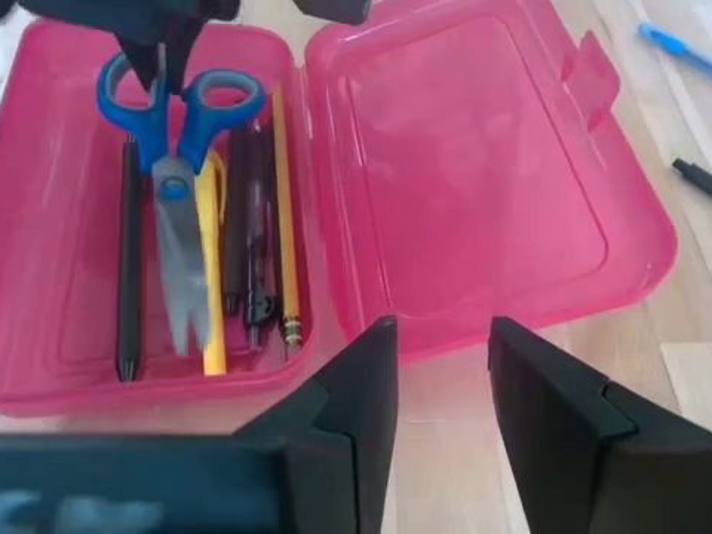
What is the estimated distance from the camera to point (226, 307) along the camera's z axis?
226 millimetres

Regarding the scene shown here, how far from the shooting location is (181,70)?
0.779 feet

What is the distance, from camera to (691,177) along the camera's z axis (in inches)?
11.25

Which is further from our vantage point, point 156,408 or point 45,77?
point 45,77

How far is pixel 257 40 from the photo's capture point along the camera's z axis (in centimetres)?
28.5

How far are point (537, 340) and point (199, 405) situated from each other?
0.555 feet

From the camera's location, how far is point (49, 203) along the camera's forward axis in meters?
0.26

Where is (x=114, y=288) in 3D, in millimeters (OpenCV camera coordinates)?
(-115, 10, 240)

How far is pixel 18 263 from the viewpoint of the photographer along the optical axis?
237 millimetres

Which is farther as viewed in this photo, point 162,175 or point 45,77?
point 45,77

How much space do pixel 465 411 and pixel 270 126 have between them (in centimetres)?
19.0

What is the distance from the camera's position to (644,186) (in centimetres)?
17.0

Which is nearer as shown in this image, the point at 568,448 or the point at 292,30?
the point at 568,448

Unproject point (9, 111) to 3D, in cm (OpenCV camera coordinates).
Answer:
(-17.2, -7.8, 25.4)

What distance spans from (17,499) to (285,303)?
0.607ft

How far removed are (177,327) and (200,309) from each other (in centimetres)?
1.6

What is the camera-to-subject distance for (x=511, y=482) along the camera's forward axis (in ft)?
0.65

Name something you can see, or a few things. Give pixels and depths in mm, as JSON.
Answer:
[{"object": "supply box", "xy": [12, 349], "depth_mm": 219}, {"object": "pencils", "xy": [255, 238], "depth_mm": 247}]
